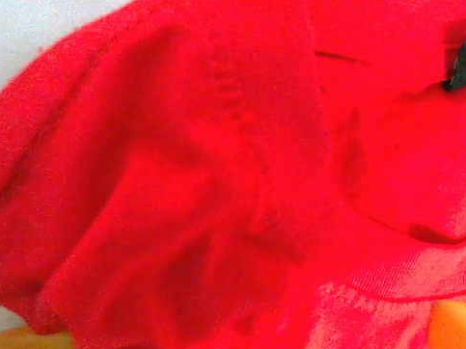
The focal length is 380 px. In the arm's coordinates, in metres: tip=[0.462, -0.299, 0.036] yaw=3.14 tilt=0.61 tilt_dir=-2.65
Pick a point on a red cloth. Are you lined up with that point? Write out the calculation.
Red cloth: at (149, 220)
Going straight down, the gripper lands at: (288, 318)
Offset right in the picture ≈ -0.030 m
Offset up in the picture ≈ 0.029 m
Picture right, in the arm's axes = (cos(yaw), sin(yaw)) = (cos(3.14), sin(3.14)) = (-1.000, 0.002)
Picture up, in the arm's axes = (-sin(yaw), cos(yaw)) = (-0.002, -1.000)
Move = offset right * picture right + offset up * picture up = -0.030 * (-1.000, 0.002) + 0.029 * (-0.002, -1.000) = (0.030, -0.029) m
New position = tip + move = (0.462, -0.299) + (0.030, -0.029) = (0.492, -0.328) m
Length of the move = sqrt(0.030^2 + (-0.029)^2) = 0.042 m
Lined up (within 0.02 m)? 0.042 >= 0.02, so no
